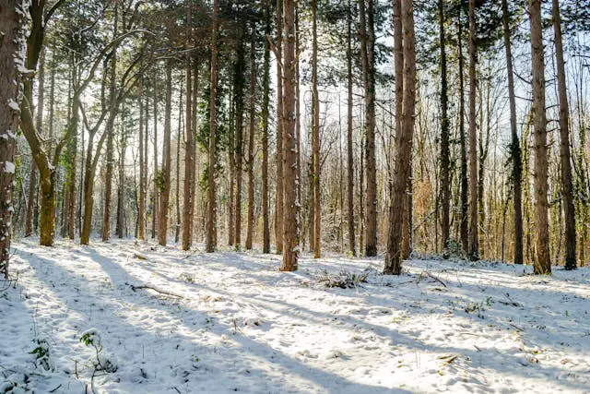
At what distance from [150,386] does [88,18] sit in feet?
60.6

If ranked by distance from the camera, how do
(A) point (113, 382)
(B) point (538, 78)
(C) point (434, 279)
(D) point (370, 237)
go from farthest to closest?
(D) point (370, 237) → (B) point (538, 78) → (C) point (434, 279) → (A) point (113, 382)

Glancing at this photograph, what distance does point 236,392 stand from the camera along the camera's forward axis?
11.3 feet

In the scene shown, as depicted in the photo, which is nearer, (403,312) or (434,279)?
(403,312)

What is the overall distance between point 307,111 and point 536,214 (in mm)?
17503

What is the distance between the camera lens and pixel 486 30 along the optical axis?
15828 mm

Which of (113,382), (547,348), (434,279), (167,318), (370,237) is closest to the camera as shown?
(113,382)

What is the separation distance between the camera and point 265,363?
4.06 meters

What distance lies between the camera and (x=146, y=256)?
12422 mm

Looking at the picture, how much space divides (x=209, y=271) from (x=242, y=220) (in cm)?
3145

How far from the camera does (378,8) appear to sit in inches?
613

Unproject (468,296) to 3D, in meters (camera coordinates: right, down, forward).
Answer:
(3.18, 1.82, 6.42)

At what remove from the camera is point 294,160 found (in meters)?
9.39

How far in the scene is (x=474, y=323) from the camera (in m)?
4.94

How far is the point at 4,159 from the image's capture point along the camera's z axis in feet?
18.9

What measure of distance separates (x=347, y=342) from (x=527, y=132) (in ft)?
70.0

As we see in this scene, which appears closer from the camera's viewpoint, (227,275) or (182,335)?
(182,335)

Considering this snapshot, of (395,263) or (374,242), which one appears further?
(374,242)

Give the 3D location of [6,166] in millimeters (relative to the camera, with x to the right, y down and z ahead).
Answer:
(-4773, -504, 5816)

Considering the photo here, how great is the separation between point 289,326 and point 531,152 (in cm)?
2324

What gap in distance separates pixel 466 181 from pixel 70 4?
785 inches

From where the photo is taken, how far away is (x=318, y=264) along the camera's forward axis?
11359 mm

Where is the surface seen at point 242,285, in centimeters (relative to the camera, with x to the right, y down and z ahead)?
(-118, 200, 795)
